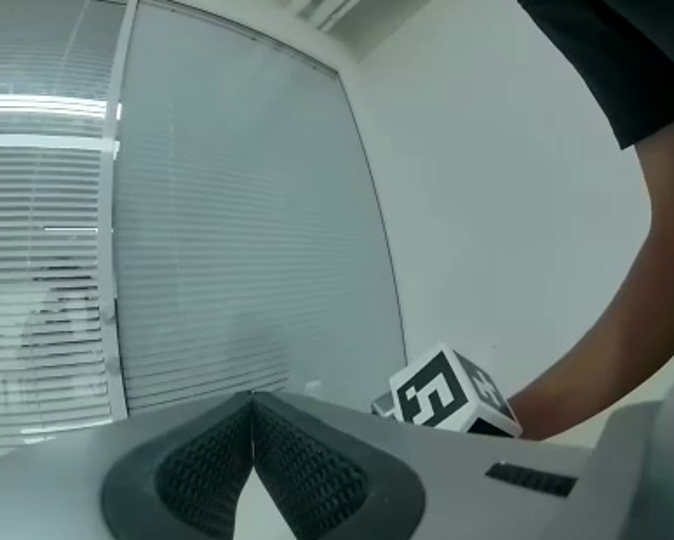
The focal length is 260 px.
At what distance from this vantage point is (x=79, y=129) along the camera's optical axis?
379mm

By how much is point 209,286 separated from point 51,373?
40.0 centimetres

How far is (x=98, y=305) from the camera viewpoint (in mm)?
376

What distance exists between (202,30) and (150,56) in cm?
30.4

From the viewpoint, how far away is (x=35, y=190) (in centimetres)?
30.0

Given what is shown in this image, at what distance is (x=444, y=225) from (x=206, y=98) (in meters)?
0.997

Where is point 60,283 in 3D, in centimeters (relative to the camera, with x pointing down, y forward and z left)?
(2.6, 32.6, 52.7)

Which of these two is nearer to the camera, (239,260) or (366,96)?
(239,260)

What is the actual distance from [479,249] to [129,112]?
1250 mm

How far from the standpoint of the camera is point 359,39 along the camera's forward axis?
1322mm

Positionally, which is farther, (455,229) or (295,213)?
(455,229)

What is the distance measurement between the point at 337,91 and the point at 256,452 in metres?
1.460

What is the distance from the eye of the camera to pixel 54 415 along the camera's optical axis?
0.271m

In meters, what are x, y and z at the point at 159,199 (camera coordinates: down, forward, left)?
(-0.175, 0.513, 0.409)

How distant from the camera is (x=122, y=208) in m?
0.445

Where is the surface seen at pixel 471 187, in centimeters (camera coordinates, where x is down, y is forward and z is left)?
(-32.3, 105.6, -55.0)

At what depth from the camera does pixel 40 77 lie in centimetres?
29.7

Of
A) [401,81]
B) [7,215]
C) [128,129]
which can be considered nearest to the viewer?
[7,215]

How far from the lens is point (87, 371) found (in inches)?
13.35

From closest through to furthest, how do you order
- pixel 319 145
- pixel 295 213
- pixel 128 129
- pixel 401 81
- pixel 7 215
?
pixel 7 215
pixel 128 129
pixel 295 213
pixel 319 145
pixel 401 81

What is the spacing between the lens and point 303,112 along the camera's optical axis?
96.8cm

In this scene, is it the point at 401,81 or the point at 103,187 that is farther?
the point at 401,81

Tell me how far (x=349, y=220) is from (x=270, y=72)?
2.217 feet
